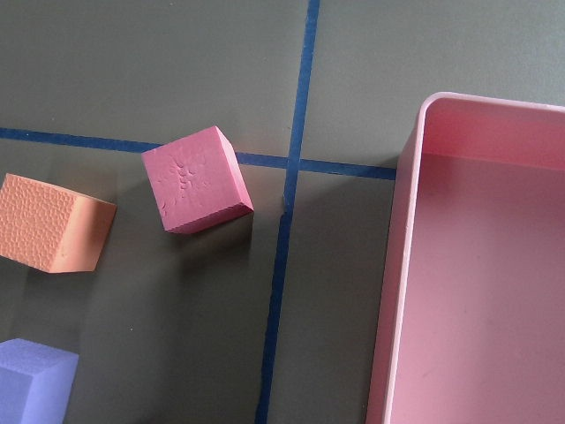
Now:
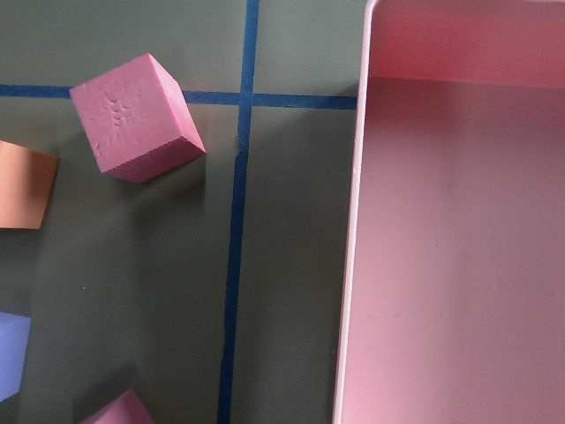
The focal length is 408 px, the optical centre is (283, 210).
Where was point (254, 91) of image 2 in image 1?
[301, 157]
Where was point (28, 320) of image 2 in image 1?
[77, 356]
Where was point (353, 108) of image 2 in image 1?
[391, 179]
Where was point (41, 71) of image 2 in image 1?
[105, 125]
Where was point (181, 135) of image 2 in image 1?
[240, 201]
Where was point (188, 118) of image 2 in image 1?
[241, 180]
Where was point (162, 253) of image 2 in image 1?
[207, 301]
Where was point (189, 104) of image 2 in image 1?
[240, 165]
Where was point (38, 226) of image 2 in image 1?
[93, 268]
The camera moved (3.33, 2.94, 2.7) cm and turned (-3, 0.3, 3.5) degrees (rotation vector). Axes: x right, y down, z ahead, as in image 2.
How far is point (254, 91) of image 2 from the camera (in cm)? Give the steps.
In image 1: (301, 157)
Lens distortion: small
With the camera's turn undone = (301, 157) rotated by (3, -0.3, -3.5) degrees = (295, 134)
Disparity in y = 134 - 91 = 43 px
Pixels from centre = 134 - 210 = -76 px
Depth = (focal length * move down - pixels from centre * move ahead) / disparity = (408 * 2.94 - (-76) * 2.7) / 43 = (1199.52 - (-205.2)) / 43 = 1404.72 / 43 = 32.7 cm
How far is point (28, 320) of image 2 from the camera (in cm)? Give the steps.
In image 1: (77, 356)
Lens distortion: small
With the camera's turn undone = (77, 356) rotated by (3, -0.3, -3.5) degrees = (87, 345)
Disparity in x = 87 - 28 = 59 px
Pixels from centre = 87 - 283 = -196 px
Depth = (focal length * move right - pixels from centre * move ahead) / disparity = (408 * 3.33 - (-196) * 2.7) / 59 = (1358.64 - (-529.2)) / 59 = 1887.84 / 59 = 32.0 cm
